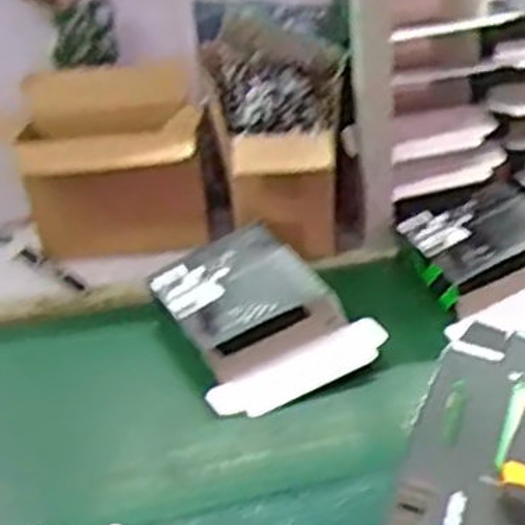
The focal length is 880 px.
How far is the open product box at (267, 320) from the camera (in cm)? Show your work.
Opposite edges: (209, 407), (377, 321)
True span ≈ 20.9 cm
Span in pixels = sqrt((377 - 209)^2 + (407 - 321)^2) = 189 px
Depth = focal length * true span / span in pixels = 880 * 20.9 / 189 = 97.3 cm
